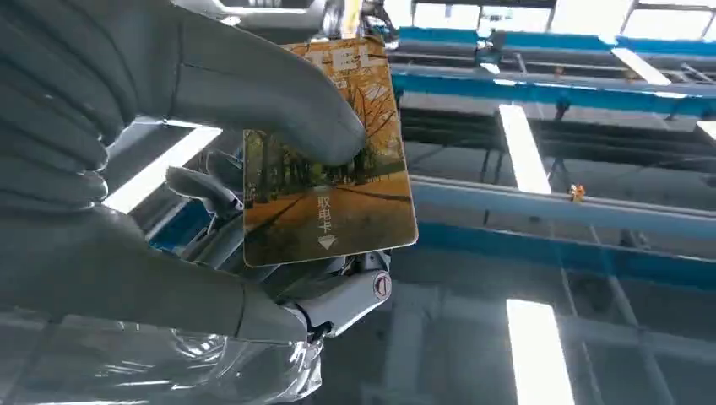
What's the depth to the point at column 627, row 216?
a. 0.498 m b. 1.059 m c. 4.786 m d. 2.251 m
d
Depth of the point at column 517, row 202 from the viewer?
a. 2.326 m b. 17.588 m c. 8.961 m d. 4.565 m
a
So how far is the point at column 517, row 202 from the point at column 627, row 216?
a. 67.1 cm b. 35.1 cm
a
